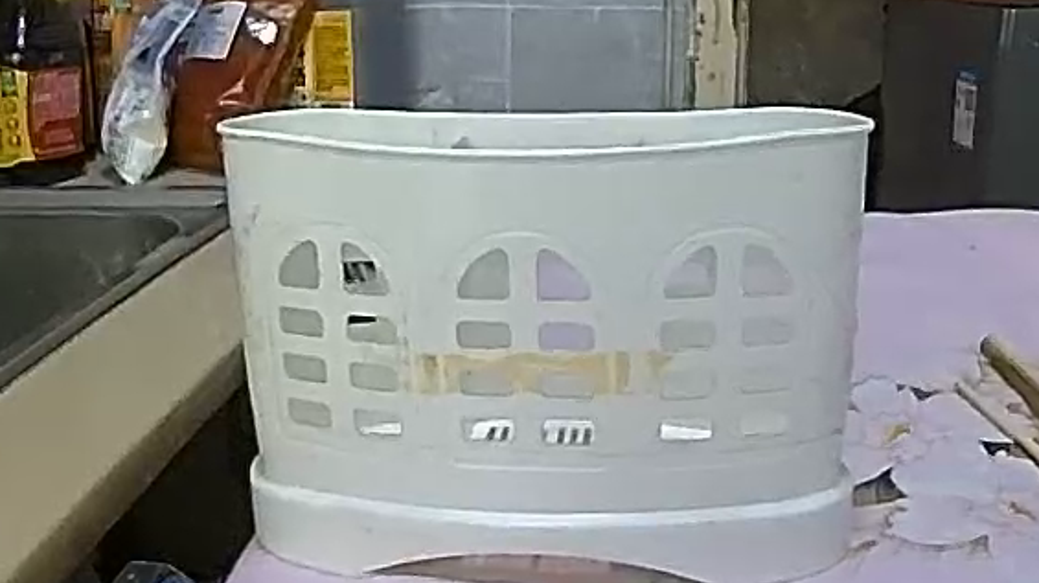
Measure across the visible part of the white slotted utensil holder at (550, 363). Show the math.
Actual size ≈ 17.5 cm
Opposite edges: (248, 346), (853, 348)
Size in pixels = sqrt((853 - 248)^2 + (348 - 346)^2) = 605 px
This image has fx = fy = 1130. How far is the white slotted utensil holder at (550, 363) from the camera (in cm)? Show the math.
Distance = focal length * actual size / size in pixels = 1130 * 17.5 / 605 = 32.7 cm
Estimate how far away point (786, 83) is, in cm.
230.0
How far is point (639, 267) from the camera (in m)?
0.292
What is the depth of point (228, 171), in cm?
31.1
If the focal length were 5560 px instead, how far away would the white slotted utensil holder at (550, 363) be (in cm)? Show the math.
Distance = focal length * actual size / size in pixels = 5560 * 17.5 / 605 = 160.8 cm
